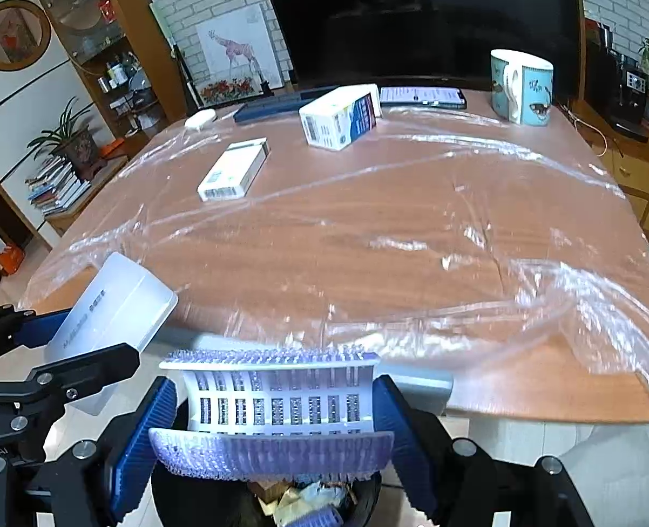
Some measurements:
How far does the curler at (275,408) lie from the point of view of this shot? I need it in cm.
10.0
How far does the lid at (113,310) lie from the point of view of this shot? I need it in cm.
13.2
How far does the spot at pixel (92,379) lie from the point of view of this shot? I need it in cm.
10.5
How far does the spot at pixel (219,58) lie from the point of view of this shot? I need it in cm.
152.1
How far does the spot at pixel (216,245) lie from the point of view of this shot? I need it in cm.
27.1
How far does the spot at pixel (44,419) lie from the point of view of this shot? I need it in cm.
7.8
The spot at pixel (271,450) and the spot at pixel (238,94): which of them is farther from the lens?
spot at pixel (238,94)
